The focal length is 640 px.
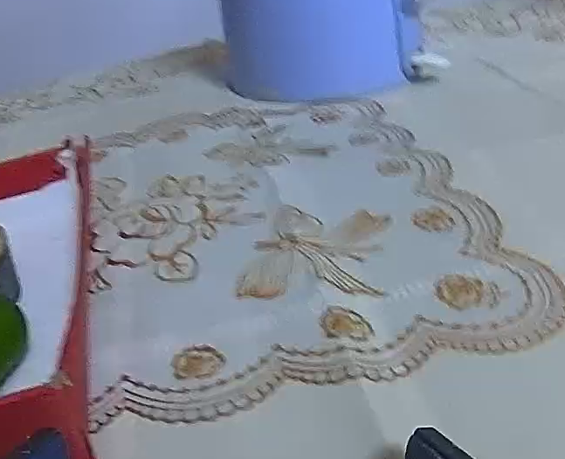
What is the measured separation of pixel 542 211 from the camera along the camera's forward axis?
27.2 centimetres

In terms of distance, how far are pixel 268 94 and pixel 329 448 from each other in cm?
32.2

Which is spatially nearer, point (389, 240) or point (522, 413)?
point (522, 413)

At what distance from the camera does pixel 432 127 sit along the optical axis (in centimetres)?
37.2

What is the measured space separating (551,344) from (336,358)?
0.233ft

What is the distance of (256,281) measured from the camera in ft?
0.825

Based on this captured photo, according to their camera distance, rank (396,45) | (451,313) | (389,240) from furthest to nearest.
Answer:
(396,45) → (389,240) → (451,313)

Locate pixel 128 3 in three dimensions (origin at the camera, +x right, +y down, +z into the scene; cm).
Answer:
(-26.7, -40.6, 109.7)

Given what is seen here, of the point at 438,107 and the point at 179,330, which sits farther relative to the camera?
the point at 438,107

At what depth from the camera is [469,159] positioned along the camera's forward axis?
12.84 inches

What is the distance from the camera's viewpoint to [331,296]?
0.236 m

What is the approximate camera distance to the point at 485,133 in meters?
0.356

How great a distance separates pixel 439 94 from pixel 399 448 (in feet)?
0.990

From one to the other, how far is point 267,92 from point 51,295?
0.248m

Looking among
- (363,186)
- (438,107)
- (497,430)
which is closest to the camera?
(497,430)

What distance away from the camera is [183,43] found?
1117mm

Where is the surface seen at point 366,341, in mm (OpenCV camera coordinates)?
(28, 36, 212)

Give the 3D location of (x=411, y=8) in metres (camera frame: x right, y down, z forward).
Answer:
(0.090, -0.153, 0.428)

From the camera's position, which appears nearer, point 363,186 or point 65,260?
point 65,260

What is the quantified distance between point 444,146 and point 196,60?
30.6 cm

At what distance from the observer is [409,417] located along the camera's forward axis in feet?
0.587

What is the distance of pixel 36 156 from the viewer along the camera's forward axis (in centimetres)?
31.3

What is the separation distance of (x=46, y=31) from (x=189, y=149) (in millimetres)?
918
